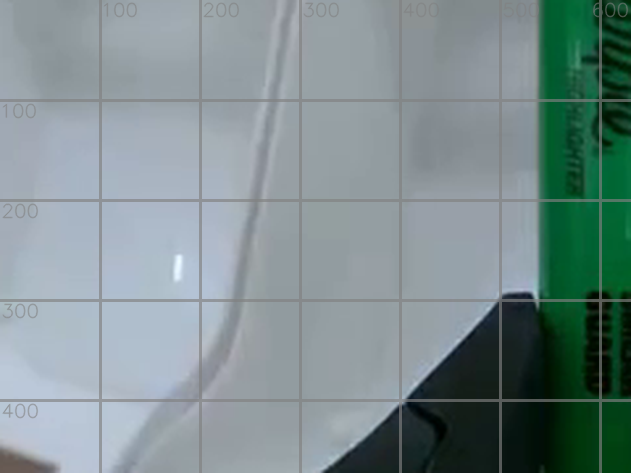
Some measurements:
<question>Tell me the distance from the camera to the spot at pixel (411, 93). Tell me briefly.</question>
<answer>Roughly 21.7 centimetres.</answer>
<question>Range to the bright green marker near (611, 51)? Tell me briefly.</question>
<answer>Somewhere near 9.2 centimetres.</answer>
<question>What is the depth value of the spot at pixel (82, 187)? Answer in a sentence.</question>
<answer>The depth is 28.8 centimetres.</answer>
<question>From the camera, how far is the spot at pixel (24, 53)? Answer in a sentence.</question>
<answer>It's roughly 29.3 centimetres from the lens.</answer>
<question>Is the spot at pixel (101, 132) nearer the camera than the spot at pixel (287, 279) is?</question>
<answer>no</answer>
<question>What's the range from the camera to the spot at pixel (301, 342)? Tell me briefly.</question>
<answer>Close to 19.6 centimetres.</answer>
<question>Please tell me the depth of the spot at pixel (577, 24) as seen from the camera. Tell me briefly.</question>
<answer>Approximately 9.4 centimetres.</answer>
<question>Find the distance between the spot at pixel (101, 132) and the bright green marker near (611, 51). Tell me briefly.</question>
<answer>Around 21.7 centimetres.</answer>
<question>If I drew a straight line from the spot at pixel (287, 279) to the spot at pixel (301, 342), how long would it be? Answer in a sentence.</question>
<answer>They're about 1.6 centimetres apart.</answer>
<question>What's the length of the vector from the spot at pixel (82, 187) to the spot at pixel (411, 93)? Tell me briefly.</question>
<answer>Close to 11.9 centimetres.</answer>
